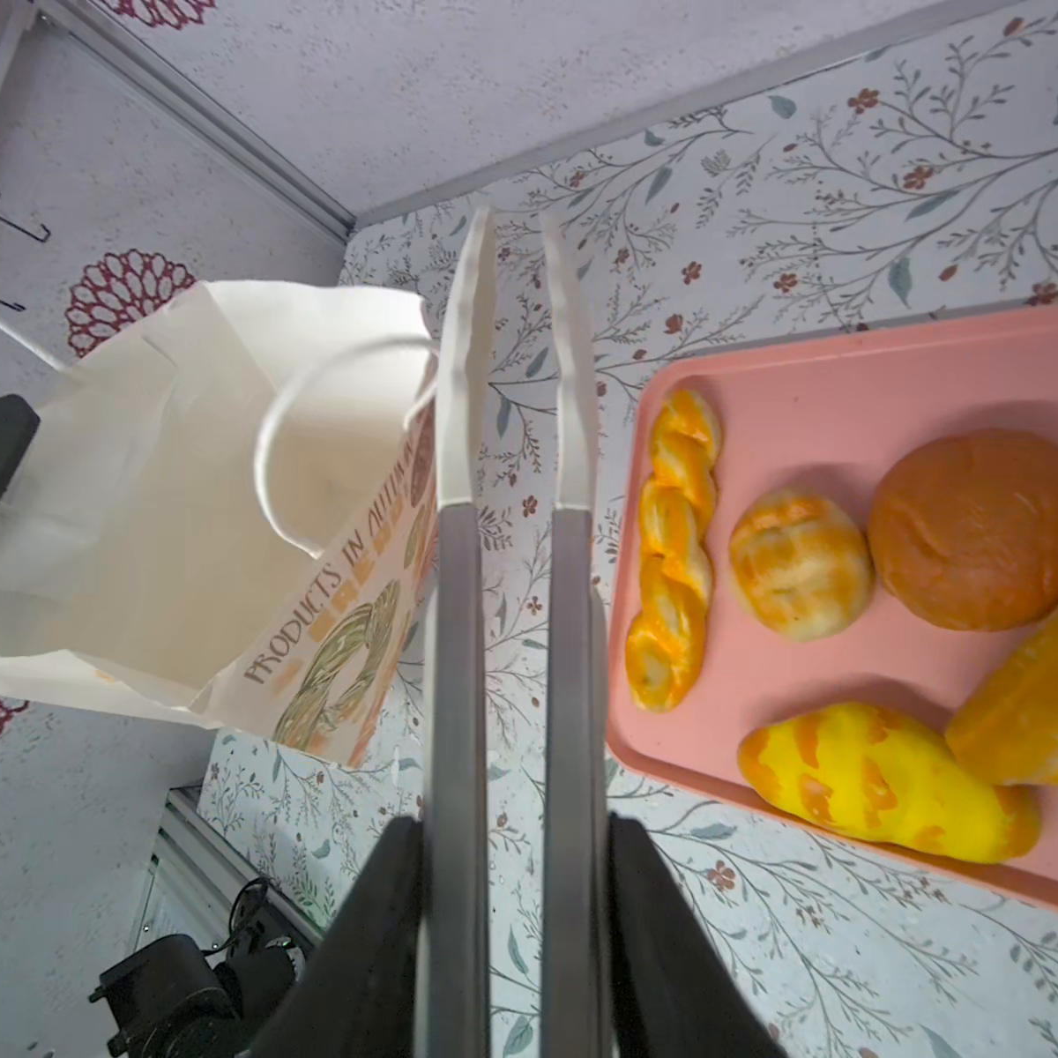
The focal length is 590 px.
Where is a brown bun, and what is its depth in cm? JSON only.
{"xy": [985, 512], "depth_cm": 26.9}
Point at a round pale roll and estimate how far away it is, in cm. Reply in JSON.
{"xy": [797, 541], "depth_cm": 31.8}
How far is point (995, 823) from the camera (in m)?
0.26
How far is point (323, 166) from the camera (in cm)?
74.9
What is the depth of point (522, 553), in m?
0.49
